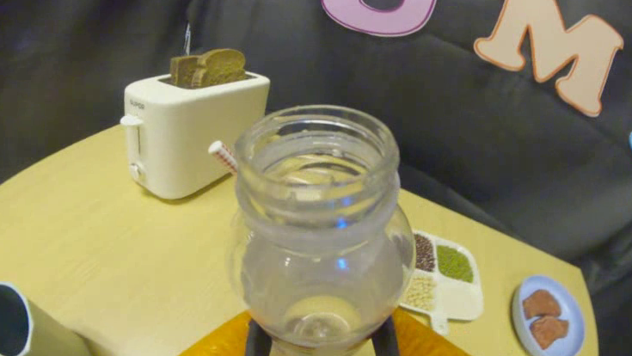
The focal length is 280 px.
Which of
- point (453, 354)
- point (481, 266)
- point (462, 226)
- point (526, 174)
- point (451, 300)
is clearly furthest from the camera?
point (526, 174)

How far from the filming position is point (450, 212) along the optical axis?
48.0cm

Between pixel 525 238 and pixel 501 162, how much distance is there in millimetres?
258

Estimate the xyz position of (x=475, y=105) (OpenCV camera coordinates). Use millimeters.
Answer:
(347, -193, 535)

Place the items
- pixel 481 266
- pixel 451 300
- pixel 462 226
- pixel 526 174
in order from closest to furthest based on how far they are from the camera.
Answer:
pixel 451 300 → pixel 481 266 → pixel 462 226 → pixel 526 174

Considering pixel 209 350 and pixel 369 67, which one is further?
pixel 369 67

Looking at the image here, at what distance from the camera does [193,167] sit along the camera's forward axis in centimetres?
37.2

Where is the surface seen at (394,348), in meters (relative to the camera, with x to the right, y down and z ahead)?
(0.031, 0.077, 0.089)

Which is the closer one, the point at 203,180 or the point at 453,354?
the point at 453,354

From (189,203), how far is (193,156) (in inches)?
3.14

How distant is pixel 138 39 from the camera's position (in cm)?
60.6

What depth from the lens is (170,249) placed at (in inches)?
11.79

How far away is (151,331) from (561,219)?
851 millimetres

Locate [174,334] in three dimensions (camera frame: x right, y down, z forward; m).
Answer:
(-0.139, 0.168, 0.207)

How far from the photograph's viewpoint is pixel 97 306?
0.660ft

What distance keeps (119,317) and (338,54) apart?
709 mm

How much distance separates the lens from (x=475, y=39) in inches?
18.13

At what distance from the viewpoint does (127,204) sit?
1.147ft

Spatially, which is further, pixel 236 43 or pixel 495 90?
pixel 236 43

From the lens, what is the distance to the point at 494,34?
43.3 cm

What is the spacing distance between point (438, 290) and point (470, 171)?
16.49 inches

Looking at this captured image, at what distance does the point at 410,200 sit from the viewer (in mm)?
490

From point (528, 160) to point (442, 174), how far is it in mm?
224
